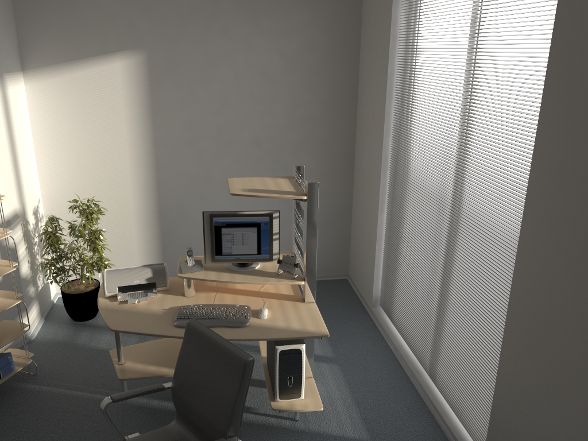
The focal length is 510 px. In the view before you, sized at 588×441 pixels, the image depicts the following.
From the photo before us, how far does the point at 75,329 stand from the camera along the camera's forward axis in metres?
4.45

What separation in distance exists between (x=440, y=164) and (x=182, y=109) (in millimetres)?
2477

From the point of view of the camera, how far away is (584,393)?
206 cm

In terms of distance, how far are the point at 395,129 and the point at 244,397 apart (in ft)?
8.80

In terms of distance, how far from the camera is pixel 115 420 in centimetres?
337

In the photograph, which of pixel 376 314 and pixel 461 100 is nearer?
pixel 461 100

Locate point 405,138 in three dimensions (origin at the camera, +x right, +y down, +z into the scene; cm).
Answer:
(88, -65, 401)

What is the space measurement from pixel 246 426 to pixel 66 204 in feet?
9.12

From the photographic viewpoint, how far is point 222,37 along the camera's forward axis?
4.56 metres

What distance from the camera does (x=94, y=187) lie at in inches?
188

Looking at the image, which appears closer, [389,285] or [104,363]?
[104,363]

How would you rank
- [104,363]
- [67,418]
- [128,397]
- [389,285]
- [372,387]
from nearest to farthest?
[128,397] < [67,418] < [372,387] < [104,363] < [389,285]

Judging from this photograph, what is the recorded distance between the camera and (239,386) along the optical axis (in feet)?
7.39

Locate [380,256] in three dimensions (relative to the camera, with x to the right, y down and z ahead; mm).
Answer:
(790, 331, 4624)

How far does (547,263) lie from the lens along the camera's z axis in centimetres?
225

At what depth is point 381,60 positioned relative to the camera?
424 centimetres

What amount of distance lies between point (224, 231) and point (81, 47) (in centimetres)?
228

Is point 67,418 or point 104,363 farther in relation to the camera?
point 104,363

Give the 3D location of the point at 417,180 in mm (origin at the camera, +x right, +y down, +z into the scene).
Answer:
(913, -299, 3756)

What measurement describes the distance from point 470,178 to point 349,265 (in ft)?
8.56

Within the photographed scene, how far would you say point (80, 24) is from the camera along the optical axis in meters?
4.34

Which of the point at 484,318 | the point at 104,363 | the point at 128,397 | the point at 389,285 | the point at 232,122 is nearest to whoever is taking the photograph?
the point at 128,397

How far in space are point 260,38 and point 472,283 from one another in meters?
2.91
